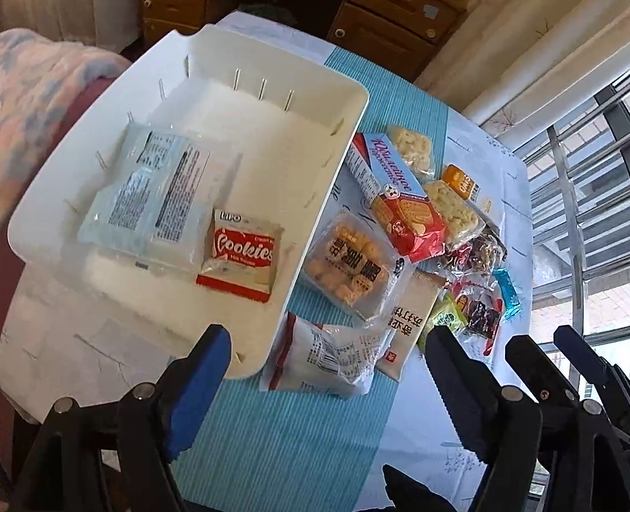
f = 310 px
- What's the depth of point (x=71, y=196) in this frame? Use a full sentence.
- In this image, the depth of point (x=71, y=196) is roughly 23.5 centimeters.
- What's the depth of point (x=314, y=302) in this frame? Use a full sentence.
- In this image, the depth of point (x=314, y=302) is roughly 31.3 centimeters.
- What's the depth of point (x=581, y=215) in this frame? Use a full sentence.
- In this image, the depth of point (x=581, y=215) is roughly 42.1 centimeters.
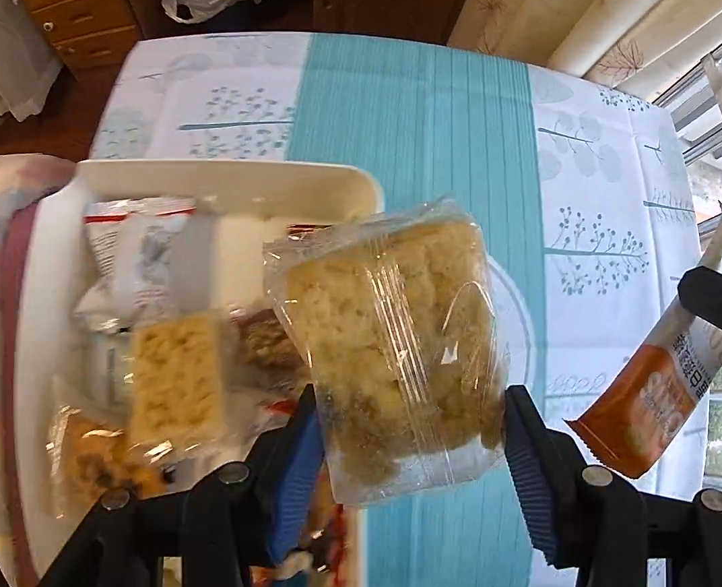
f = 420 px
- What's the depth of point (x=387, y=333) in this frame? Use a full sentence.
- In this image, the depth of point (x=387, y=333) is roughly 10.8 centimeters.
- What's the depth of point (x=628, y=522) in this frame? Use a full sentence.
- In this image, the depth of point (x=628, y=522) is roughly 5.5 centimeters.
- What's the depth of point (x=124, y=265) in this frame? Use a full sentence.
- In this image, the depth of point (x=124, y=265) is roughly 24.7 centimeters.
